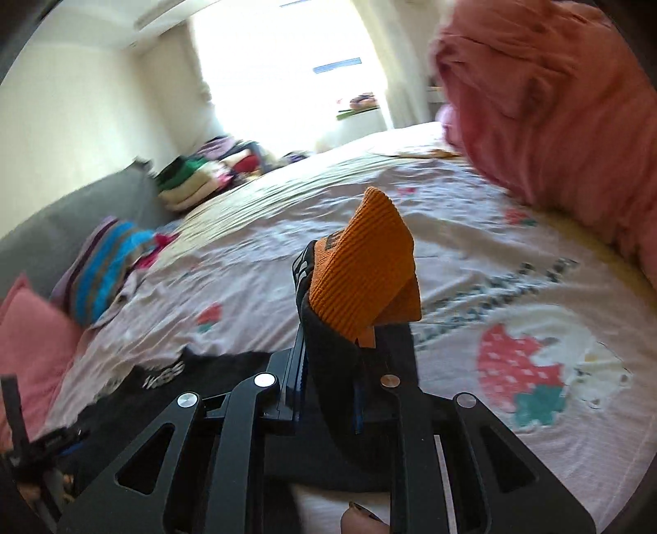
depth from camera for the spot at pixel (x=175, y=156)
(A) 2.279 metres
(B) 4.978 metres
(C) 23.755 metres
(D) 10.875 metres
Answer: (A)
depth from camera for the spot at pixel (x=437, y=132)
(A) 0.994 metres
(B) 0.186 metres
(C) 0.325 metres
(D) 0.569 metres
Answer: (A)
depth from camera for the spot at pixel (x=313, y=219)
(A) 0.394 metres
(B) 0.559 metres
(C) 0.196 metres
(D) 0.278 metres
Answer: (B)
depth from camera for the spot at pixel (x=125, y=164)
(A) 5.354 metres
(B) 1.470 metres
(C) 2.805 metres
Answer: (B)
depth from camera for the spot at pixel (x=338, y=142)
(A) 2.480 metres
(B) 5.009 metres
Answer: (A)
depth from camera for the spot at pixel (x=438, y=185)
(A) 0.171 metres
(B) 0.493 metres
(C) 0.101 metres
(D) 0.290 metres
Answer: (B)
